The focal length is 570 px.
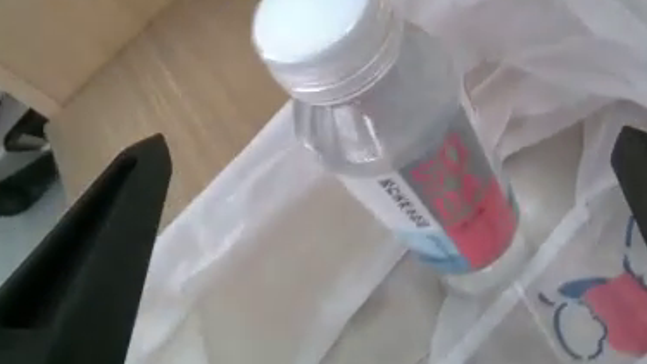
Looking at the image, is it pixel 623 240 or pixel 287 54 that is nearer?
pixel 287 54

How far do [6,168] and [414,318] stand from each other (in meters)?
1.541

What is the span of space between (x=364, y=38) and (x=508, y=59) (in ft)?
0.523

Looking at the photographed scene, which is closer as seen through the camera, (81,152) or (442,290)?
(442,290)

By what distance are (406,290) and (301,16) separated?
19.2 cm

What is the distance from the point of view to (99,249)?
9.0 centimetres

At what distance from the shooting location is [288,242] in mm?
295

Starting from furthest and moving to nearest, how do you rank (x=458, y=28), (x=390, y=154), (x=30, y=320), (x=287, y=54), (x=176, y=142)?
(x=176, y=142)
(x=458, y=28)
(x=390, y=154)
(x=287, y=54)
(x=30, y=320)

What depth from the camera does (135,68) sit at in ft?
1.761

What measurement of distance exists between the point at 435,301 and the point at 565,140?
0.110 metres

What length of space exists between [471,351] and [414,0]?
17.2 cm

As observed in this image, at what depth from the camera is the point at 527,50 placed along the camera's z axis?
270 mm

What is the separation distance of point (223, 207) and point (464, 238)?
0.120 meters

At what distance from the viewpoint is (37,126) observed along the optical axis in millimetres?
1558

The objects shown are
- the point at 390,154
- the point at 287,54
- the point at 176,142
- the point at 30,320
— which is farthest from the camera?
the point at 176,142

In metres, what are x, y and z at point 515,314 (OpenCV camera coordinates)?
(0.095, 0.066, 0.276)

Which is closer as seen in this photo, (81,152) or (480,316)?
(480,316)

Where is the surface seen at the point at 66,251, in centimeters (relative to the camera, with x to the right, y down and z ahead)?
(-4.0, 1.1, 8.8)

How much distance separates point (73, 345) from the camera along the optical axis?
0.079 metres

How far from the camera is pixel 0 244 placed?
1.645 metres

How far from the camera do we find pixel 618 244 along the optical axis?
267mm

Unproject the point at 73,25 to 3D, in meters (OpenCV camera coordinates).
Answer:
(-0.227, -0.143, 0.518)

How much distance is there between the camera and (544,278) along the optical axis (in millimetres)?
276
